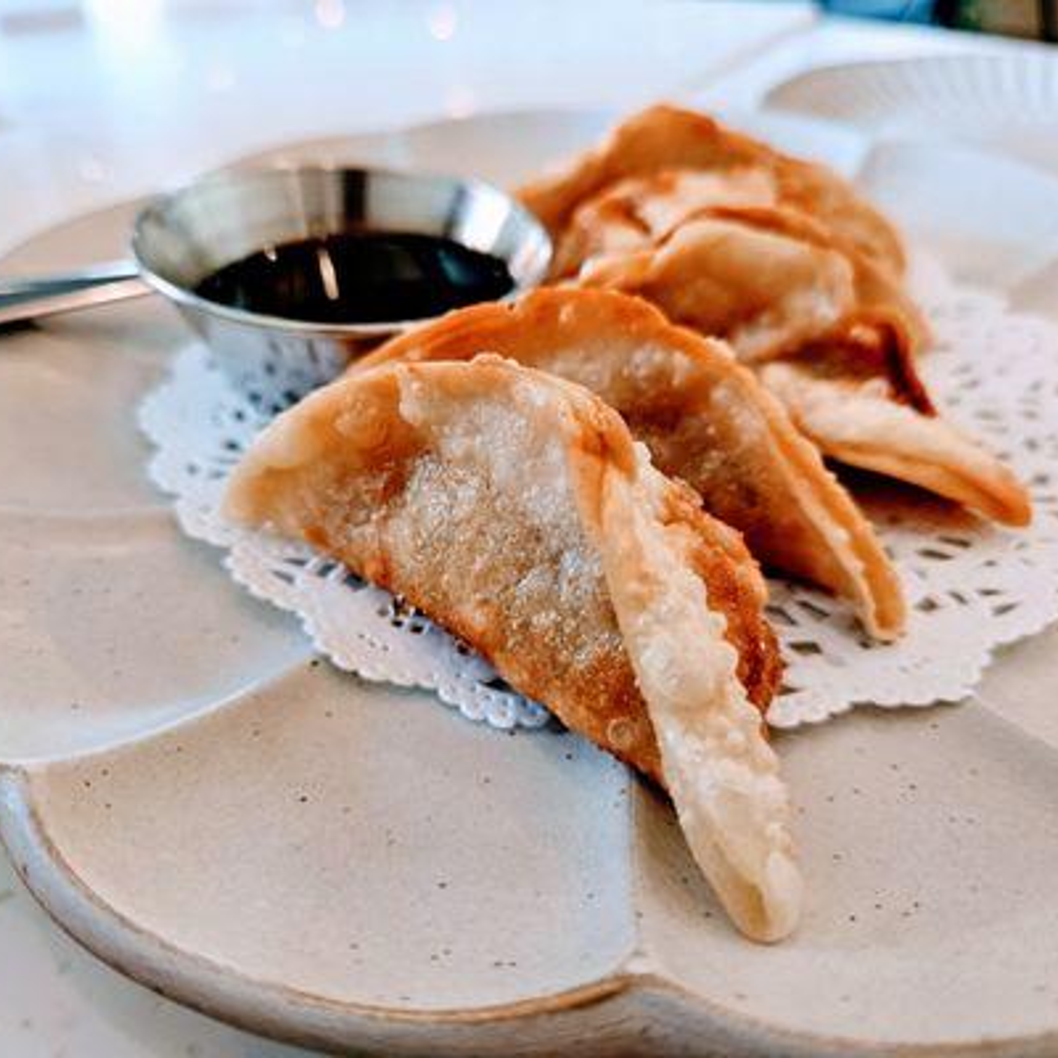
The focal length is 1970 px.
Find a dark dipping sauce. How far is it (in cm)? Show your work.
Position in the image: (358, 279)
Edges: (194, 286), (509, 273)
Apparent size = sqrt((509 - 194)^2 + (286 - 273)^2) = 315 px
True size ≈ 5.3 cm
Distance = focal length * true size / apparent size = 1970 * 5.3 / 315 = 33.1 cm
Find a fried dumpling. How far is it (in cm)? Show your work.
Position in the image: (554, 580)
Edges: (331, 384), (797, 871)
Apparent size = sqrt((797 - 331)^2 + (871 - 384)^2) = 674 px
True size ≈ 8.7 cm
Distance = focal length * true size / apparent size = 1970 * 8.7 / 674 = 25.4 cm
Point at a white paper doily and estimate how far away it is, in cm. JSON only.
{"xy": [808, 625], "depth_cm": 27.2}
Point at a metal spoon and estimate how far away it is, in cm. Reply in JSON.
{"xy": [11, 300], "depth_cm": 33.3}
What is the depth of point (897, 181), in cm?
39.8
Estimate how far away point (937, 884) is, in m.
0.231
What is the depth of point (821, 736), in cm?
25.3
